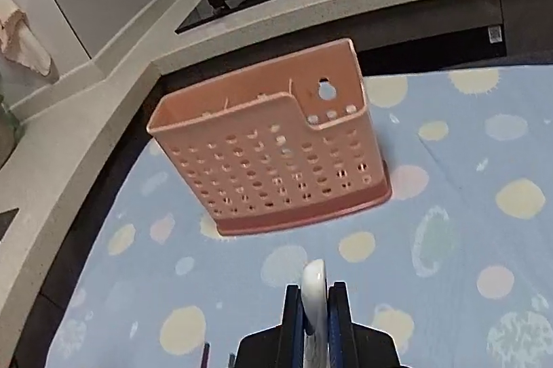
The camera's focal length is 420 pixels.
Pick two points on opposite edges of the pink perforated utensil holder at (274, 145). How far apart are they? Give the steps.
Real size ≈ 15.8 cm
Opposite edges: (245, 69), (289, 227)
Apparent size = √((289 - 245)² + (227 - 69)²) = 164 px
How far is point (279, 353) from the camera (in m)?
0.09
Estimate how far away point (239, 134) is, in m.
0.34
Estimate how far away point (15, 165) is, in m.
0.69
